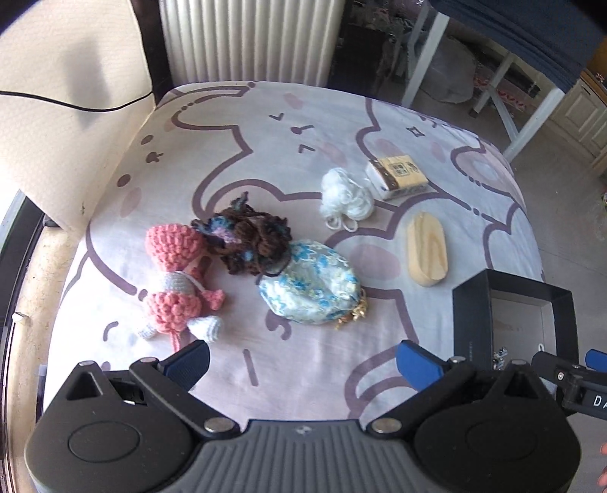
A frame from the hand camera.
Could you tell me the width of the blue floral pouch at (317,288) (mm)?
83 mm.

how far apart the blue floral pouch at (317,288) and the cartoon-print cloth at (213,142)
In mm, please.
274 mm.

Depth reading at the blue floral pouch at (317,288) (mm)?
274 mm.

